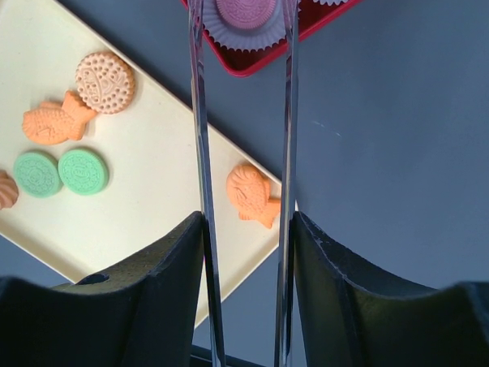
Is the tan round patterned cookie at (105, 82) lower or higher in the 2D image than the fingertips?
higher
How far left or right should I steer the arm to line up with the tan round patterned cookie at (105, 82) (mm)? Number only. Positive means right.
-116
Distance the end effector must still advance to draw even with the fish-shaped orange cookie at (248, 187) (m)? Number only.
0.08
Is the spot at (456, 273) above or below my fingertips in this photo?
below
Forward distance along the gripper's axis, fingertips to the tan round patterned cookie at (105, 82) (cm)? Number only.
14
